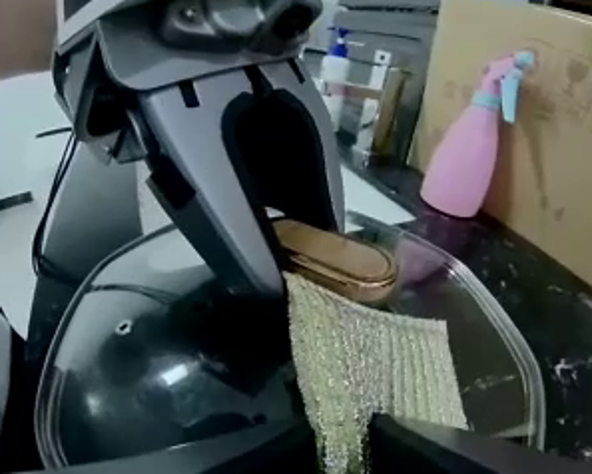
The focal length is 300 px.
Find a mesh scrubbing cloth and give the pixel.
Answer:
[359,385]

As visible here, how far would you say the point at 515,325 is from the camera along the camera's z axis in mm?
198

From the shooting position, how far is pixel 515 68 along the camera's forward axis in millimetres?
239

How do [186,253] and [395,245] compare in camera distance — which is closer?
[186,253]

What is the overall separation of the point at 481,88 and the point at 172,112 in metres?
0.35

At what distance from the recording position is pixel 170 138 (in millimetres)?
101

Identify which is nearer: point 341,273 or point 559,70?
point 341,273

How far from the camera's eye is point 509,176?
323 mm

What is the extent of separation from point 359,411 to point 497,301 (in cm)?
19.6

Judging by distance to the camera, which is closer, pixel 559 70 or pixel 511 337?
pixel 511 337

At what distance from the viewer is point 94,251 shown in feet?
0.80

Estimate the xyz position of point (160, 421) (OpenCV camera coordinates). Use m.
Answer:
(-0.068, 0.085, 0.126)

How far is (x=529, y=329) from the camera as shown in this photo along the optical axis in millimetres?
193

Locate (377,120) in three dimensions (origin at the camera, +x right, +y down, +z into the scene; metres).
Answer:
(0.129, -0.195, 0.471)

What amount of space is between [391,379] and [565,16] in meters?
0.38

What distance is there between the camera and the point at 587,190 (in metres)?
0.23

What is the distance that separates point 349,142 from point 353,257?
465mm

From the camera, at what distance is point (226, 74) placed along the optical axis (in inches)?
4.62
